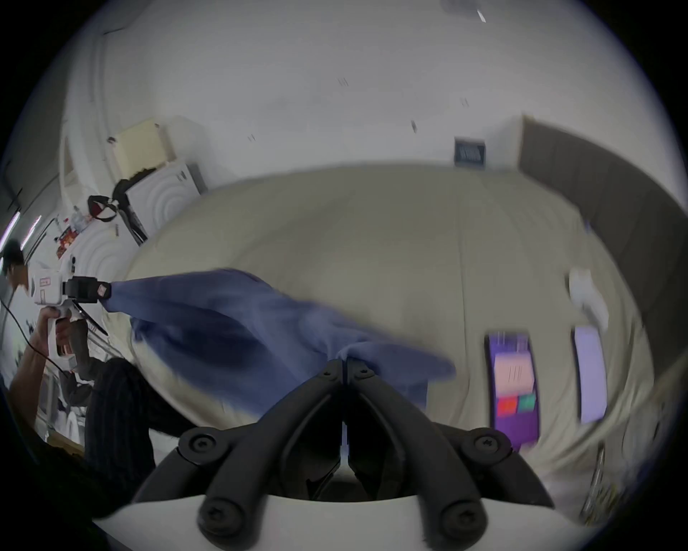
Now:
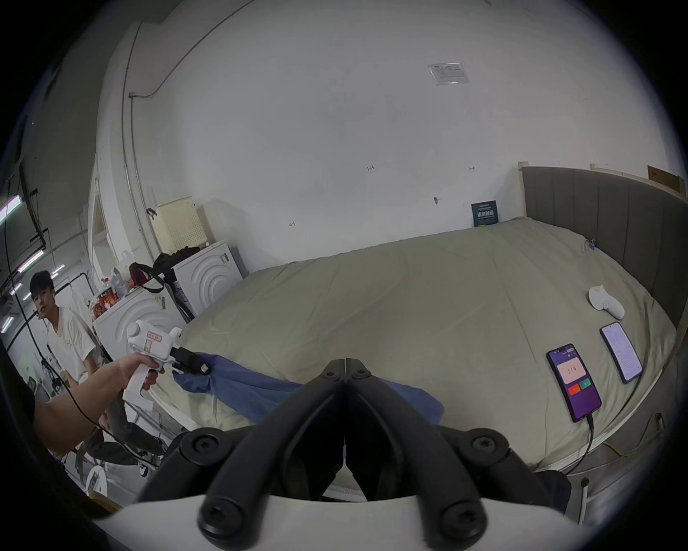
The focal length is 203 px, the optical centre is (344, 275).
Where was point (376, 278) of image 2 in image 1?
[315, 197]
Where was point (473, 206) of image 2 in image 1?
[457, 142]
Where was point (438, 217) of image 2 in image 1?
[413, 145]
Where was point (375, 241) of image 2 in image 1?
[338, 161]
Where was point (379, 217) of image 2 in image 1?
[345, 135]
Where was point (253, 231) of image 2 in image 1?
[213, 146]
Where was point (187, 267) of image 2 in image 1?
[141, 190]
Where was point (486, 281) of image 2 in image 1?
[437, 221]
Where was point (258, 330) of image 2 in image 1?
[186, 250]
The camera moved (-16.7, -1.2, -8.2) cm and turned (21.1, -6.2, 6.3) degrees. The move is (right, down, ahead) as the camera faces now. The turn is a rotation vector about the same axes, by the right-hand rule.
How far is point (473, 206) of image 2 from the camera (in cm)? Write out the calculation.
In image 1: (457, 142)
Lens distortion: too large to triangulate
Depth ≈ 104.5 cm
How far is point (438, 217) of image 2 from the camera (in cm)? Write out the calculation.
In image 1: (413, 145)
Lens distortion: too large to triangulate
Depth ≈ 114.2 cm
